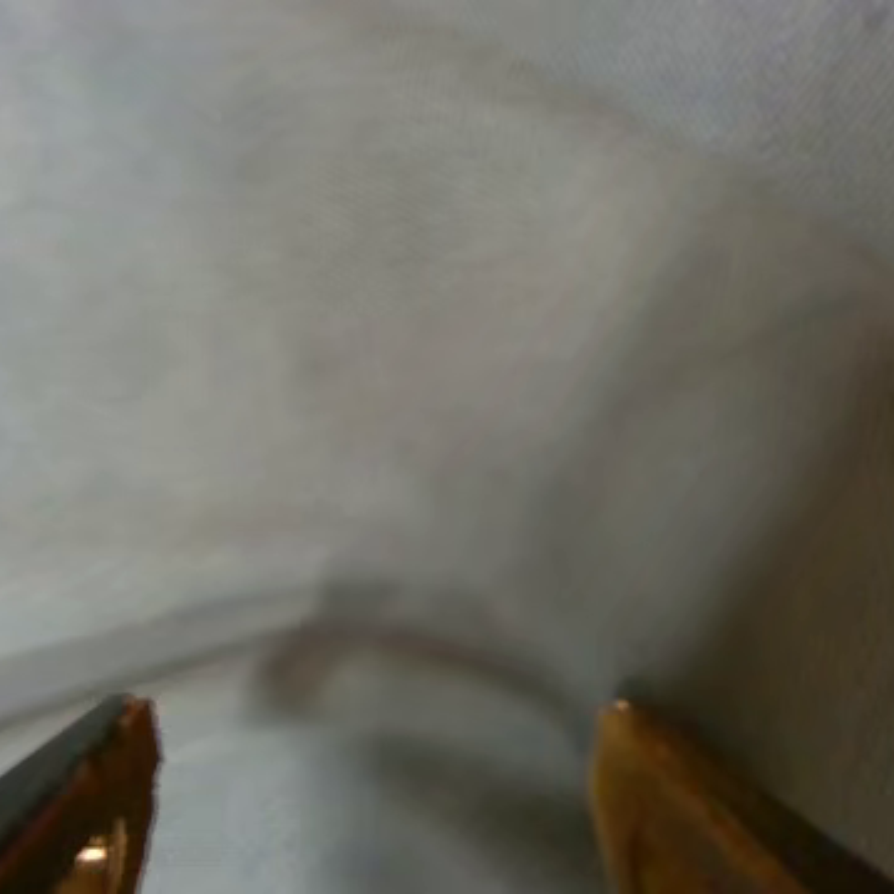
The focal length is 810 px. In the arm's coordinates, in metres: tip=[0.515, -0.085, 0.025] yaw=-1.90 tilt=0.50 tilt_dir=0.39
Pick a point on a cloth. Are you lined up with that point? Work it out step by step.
Cloth: pixel (326, 368)
Going straight down, the gripper lands at: (437, 665)
Error right in the image ≈ -0.020 m
Error up in the image ≈ 0.045 m
Image right, in the arm's axes = (cos(yaw), sin(yaw)) = (cos(-1.90), sin(-1.90)) = (-0.323, -0.946)
Image up, in the arm's axes = (-sin(yaw), cos(yaw)) = (0.946, -0.323)
Move = error right × image right + error up × image up = -0.020 × (-0.323, -0.946) + 0.045 × (0.946, -0.323) = (0.049, 0.004) m
New position = tip + move = (0.515, -0.085) + (0.049, 0.004) = (0.564, -0.081) m
Length of the move = √(0.049² + 0.004²) = 0.049 m
Lined up (within 0.02 m)? 0.049 ≥ 0.02, so no
